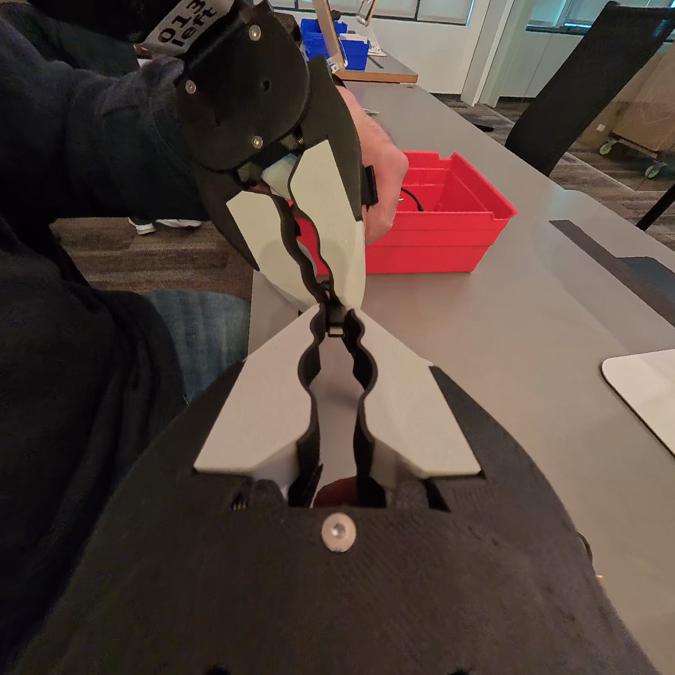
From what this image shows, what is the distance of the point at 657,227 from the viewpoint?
2079mm

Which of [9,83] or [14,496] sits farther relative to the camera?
[9,83]

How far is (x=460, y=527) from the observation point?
0.051m

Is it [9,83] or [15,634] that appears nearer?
[15,634]

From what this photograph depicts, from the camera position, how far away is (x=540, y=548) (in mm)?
51

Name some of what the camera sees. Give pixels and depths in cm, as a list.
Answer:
- long grey table (511,328): 37.3 cm
- black office chair (584,80): 91.8 cm

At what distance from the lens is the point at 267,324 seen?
0.350 metres

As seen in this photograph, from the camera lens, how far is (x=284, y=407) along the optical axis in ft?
0.258

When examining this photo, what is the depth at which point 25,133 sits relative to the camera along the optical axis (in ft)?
0.820

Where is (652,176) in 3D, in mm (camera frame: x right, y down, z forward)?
(2956, -1513, 2659)

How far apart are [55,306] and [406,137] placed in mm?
991

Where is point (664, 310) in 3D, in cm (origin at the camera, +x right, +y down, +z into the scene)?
(47.8, -4.0, 41.5)

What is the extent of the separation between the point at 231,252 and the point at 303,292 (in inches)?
62.97

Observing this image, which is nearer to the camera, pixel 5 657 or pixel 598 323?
pixel 5 657

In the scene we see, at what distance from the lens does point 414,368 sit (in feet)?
0.307

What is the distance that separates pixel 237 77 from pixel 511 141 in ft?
4.918

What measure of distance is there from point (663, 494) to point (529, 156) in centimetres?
120.8

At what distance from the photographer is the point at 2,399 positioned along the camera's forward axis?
0.565 ft
